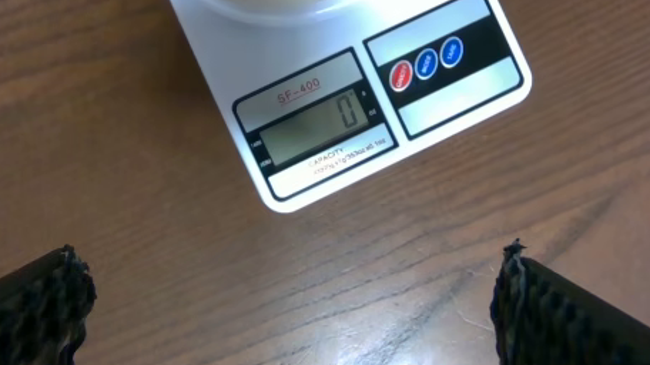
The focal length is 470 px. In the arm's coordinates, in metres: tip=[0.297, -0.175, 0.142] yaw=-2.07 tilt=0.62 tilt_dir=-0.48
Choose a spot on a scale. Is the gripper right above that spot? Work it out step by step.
Scale: at (354, 80)
Spot straight below the gripper: (297, 230)
Gap right in the picture ≈ 0.027 m
Gap up in the picture ≈ 0.075 m
Picture right, in the arm's axes = (cos(yaw), sin(yaw)) = (cos(-2.07), sin(-2.07)) = (-0.479, -0.878)
Picture up, in the arm's axes = (-sin(yaw), cos(yaw)) = (0.878, -0.479)
Move = gap right × picture right + gap up × picture up = 0.027 × (-0.479, -0.878) + 0.075 × (0.878, -0.479) = (0.053, -0.060) m
Target = tip + move = (0.297, -0.175) + (0.053, -0.060) = (0.350, -0.235) m
Distance to move = √(0.053² + (-0.060)²) = 0.080 m
Lined up (within 0.02 m)? 0.080 ≥ 0.02, so no
